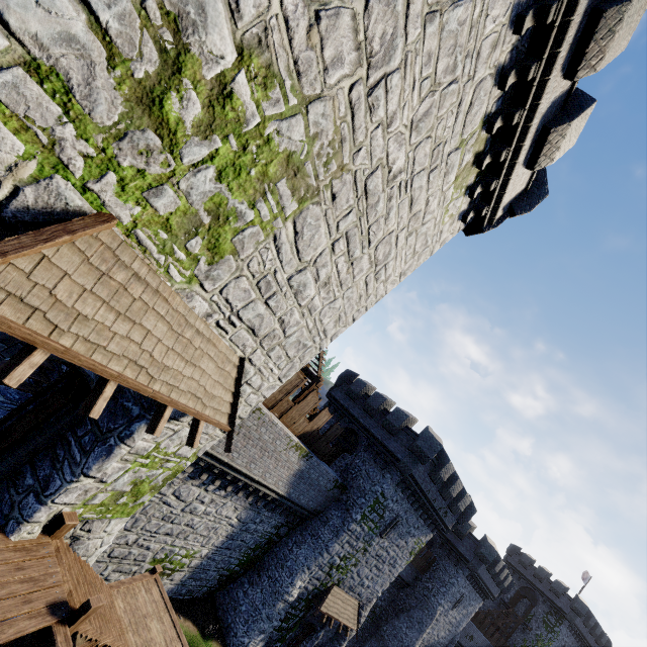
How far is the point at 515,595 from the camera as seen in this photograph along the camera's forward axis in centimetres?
4941

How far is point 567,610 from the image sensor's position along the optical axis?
44656 mm

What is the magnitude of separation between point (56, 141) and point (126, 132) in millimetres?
631

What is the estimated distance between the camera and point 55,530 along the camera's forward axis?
635 centimetres

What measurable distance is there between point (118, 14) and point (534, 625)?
7000 cm

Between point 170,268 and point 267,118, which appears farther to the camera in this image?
point 170,268

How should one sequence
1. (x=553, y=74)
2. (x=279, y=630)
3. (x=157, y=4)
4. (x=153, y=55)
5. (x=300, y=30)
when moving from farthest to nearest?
(x=279, y=630) → (x=553, y=74) → (x=300, y=30) → (x=153, y=55) → (x=157, y=4)

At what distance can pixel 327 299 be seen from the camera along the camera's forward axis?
823 centimetres

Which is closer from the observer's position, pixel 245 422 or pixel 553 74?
pixel 553 74

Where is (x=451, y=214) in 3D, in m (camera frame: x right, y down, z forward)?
(3.93, -3.34, 9.95)

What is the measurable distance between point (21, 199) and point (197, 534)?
17073mm

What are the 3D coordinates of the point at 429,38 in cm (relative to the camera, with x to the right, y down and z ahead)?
(170, -457, 520)

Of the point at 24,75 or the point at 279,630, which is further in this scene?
the point at 279,630

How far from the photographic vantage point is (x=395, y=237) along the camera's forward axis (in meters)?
8.53

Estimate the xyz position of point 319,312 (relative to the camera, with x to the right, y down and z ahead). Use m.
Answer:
(-0.09, -0.28, 8.41)

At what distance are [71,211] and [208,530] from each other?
17113mm

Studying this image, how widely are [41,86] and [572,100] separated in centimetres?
1241

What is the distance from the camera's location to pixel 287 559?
65.2ft

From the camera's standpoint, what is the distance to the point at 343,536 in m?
20.7

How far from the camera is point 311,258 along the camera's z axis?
6754 mm

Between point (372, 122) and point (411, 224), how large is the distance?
3621 mm

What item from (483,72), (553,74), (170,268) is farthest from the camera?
(553,74)

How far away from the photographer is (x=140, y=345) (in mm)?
4578
